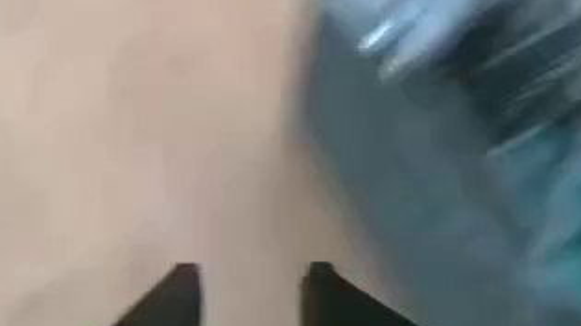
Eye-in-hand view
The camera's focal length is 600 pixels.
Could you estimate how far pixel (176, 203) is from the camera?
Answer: 28.7 centimetres.
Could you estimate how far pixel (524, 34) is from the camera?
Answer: 12.5 centimetres.
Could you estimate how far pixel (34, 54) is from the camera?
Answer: 30.6 centimetres.
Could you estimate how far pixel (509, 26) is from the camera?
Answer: 12.5 centimetres.
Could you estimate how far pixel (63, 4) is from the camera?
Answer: 31.8 centimetres.
